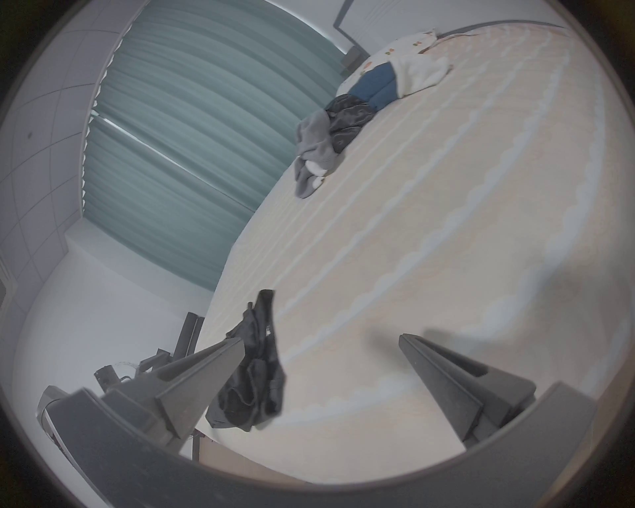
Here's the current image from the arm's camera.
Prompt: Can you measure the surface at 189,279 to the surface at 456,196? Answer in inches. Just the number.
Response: 118.0

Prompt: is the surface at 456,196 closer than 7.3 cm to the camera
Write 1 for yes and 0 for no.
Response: 0

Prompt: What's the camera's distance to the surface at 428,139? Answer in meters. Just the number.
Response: 0.177

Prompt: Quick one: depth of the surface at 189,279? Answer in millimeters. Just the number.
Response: 2242

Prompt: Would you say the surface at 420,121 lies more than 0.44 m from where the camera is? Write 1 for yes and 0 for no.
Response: 0

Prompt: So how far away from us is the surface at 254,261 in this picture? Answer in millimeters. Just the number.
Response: 559

